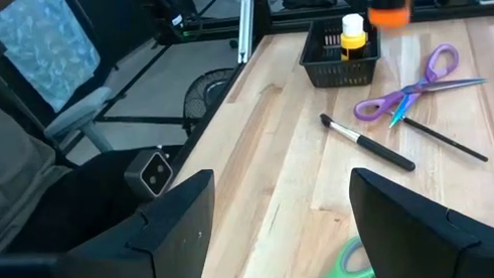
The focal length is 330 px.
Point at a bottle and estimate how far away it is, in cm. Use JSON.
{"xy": [353, 35], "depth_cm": 44.3}
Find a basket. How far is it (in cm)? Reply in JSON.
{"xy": [333, 73], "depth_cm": 47.5}
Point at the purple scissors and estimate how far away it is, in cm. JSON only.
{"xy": [397, 97], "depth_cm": 43.3}
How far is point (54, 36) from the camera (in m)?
2.148
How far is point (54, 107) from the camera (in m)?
2.104
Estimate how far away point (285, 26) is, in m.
0.677
